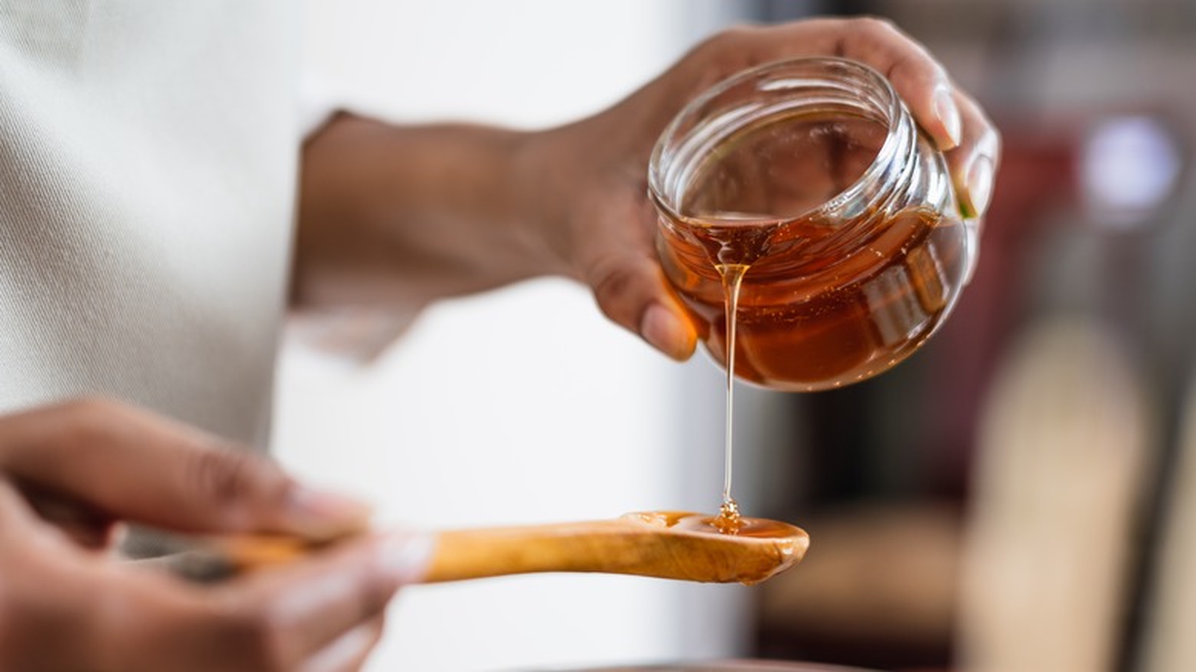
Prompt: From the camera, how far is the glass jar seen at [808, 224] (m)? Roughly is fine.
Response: 0.46

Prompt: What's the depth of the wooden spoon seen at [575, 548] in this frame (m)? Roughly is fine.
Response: 0.42

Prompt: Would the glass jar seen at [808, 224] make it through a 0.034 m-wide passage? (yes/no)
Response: No.

